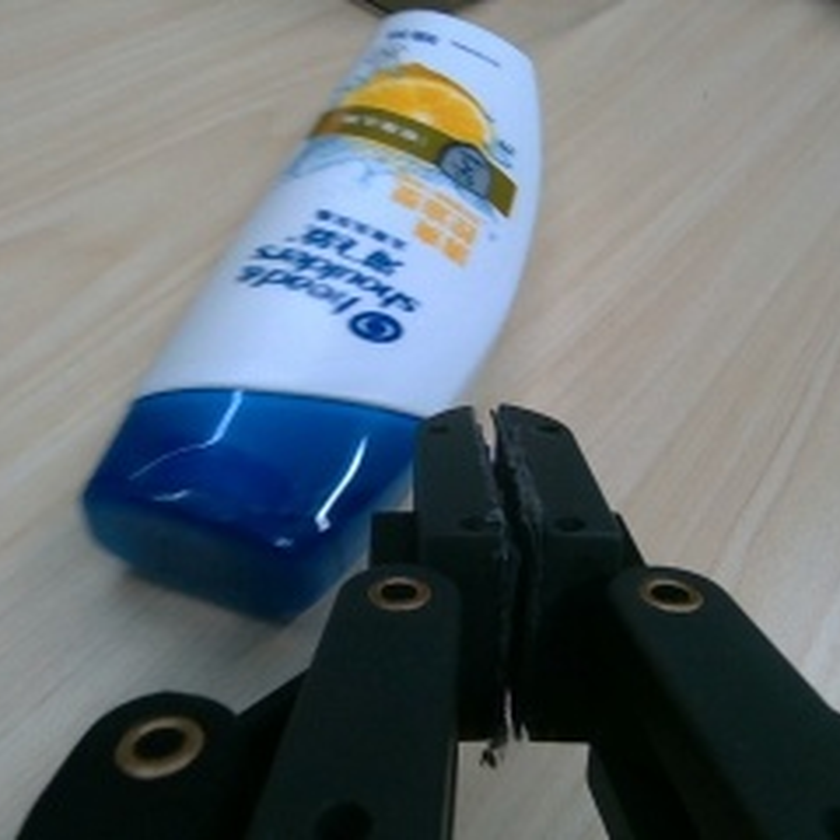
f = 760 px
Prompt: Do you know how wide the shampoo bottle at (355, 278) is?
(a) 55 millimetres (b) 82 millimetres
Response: a

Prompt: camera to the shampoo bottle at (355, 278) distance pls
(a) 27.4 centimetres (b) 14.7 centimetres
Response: b

